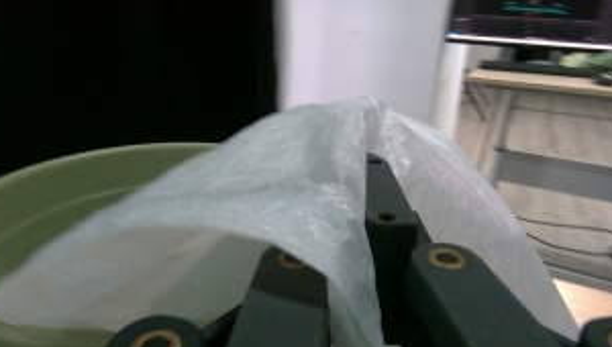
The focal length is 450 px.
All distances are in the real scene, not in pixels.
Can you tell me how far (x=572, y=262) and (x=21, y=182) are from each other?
6.584 ft

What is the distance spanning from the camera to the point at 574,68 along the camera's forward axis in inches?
62.89

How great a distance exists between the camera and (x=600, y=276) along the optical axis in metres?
1.700

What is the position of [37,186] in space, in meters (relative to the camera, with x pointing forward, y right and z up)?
(0.275, -0.167, -0.008)

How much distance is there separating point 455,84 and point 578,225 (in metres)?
0.880

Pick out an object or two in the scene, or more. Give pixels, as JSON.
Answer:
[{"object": "film", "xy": [302, 192]}]

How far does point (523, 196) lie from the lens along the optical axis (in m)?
2.402

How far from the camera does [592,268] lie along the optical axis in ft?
5.771

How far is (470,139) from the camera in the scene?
332.0 cm

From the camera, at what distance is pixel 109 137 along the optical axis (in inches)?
60.40

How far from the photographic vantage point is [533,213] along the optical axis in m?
2.204

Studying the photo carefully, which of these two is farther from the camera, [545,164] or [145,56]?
[545,164]

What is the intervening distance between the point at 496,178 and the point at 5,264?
1.934 meters

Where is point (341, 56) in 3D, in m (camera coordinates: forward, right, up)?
(1.897, 0.153, 0.506)

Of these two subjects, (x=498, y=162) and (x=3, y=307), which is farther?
(x=498, y=162)

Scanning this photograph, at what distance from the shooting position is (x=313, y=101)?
2015 millimetres

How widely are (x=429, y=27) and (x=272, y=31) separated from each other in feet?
2.055

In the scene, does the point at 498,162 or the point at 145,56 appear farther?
the point at 498,162
